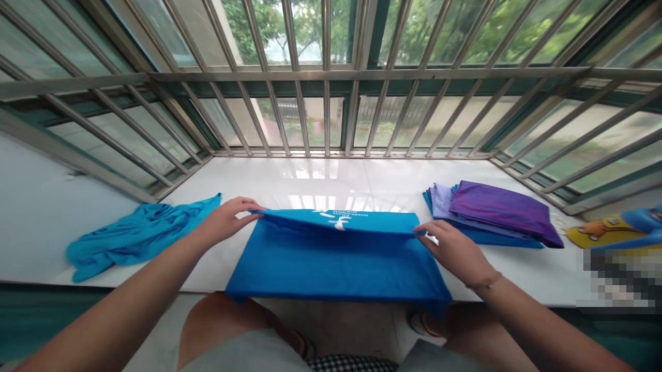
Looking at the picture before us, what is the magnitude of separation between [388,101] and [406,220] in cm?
68.5

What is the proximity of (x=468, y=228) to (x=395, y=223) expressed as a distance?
228 millimetres

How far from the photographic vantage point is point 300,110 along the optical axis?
2.046 feet

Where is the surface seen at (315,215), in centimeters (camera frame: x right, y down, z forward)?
(-3.1, 12.9, 45.7)

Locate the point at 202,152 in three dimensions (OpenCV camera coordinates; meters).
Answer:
(-0.657, -0.201, 0.853)

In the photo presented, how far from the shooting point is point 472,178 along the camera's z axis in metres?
0.842

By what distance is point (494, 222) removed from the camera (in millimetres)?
423

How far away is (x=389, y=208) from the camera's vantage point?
3.515ft

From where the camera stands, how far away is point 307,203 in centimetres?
127.6

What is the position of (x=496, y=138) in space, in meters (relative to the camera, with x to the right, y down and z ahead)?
(0.804, -0.264, 0.757)

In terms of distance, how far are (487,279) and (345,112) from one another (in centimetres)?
77.1

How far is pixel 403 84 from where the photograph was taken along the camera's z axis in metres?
0.568

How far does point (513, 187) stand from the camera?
0.674m

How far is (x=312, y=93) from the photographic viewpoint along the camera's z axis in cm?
61.4

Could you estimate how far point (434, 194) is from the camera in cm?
54.2

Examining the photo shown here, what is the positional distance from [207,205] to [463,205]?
31.63 inches
